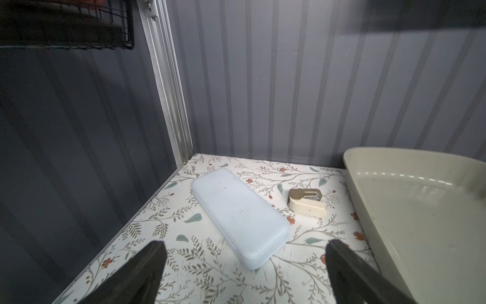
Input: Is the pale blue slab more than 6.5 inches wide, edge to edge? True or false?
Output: False
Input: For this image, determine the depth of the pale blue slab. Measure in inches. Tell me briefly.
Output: Around 11.1 inches.
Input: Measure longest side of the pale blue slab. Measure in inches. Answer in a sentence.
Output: It's 7.7 inches long.
